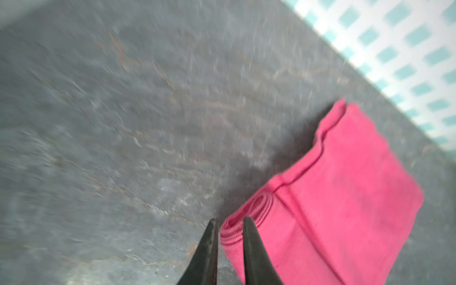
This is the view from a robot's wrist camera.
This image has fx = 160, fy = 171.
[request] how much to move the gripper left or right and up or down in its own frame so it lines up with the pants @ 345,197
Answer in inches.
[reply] 7 inches right; 4 inches down
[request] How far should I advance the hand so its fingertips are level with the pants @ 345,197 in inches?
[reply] 4 inches
